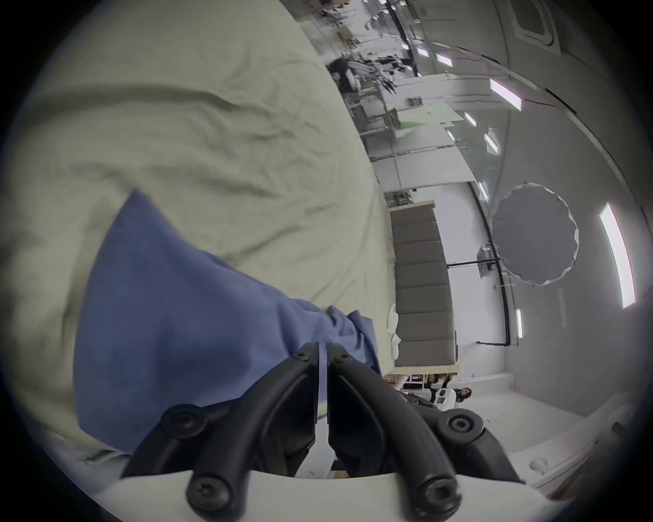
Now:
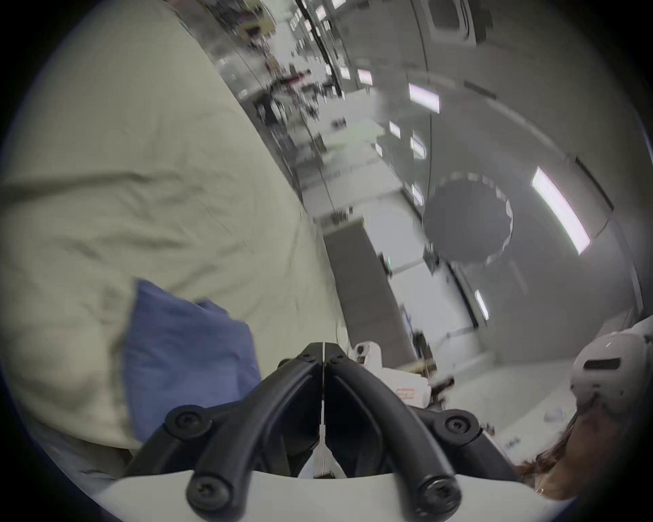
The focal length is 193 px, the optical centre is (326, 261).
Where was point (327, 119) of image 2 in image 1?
[403, 95]
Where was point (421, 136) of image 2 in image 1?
[497, 132]
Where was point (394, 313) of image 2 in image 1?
[447, 306]
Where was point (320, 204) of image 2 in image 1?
[387, 180]
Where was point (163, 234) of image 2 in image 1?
[246, 175]
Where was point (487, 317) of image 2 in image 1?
[520, 336]
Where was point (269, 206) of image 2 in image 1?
[351, 170]
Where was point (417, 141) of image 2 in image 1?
[492, 136]
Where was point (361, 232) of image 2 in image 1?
[430, 216]
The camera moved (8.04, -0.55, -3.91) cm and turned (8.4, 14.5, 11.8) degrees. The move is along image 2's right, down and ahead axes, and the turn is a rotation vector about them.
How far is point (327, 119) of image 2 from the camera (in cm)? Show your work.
Match in image 1: (403, 95)
Lens distortion: too large to triangulate
Estimated depth: about 484.0 cm
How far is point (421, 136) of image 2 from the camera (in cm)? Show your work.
Match in image 1: (497, 132)
Lens distortion: too large to triangulate
Estimated depth: about 605.8 cm
